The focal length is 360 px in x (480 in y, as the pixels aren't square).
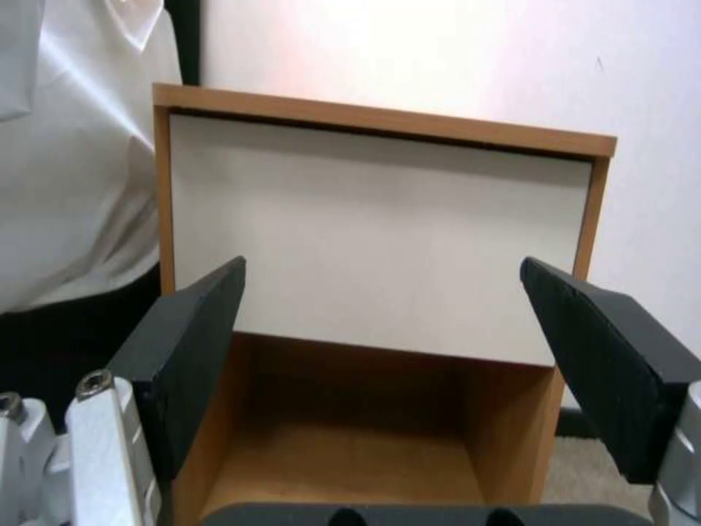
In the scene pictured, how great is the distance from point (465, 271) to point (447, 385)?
404 millimetres

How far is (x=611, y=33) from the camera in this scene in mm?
550

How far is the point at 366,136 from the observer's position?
276mm

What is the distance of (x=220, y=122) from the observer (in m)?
0.28

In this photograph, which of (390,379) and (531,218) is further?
(390,379)

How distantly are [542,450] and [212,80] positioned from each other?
24.00 inches

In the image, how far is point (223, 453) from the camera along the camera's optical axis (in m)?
0.52

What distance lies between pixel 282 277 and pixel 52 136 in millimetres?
182

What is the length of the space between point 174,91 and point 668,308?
2.630ft

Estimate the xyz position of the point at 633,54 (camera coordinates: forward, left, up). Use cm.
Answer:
(55.4, -44.5, 24.4)

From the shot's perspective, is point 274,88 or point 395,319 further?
point 274,88

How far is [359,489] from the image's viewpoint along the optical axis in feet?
1.64

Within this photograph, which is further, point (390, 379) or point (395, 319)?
point (390, 379)

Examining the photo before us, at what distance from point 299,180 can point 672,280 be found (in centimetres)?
69.3

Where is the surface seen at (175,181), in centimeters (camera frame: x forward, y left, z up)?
(29.4, 14.4, 5.0)

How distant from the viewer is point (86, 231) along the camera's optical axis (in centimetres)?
27.3

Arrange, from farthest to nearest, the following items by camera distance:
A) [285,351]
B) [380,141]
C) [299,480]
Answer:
[285,351] > [299,480] > [380,141]

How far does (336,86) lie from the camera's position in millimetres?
584

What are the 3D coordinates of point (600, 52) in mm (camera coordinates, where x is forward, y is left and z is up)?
(556, -395, 247)

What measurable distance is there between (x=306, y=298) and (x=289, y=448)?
1.020 ft

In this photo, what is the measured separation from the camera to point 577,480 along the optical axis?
62.7cm

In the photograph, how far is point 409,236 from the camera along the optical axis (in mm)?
296

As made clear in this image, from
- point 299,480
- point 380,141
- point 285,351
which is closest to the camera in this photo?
point 380,141
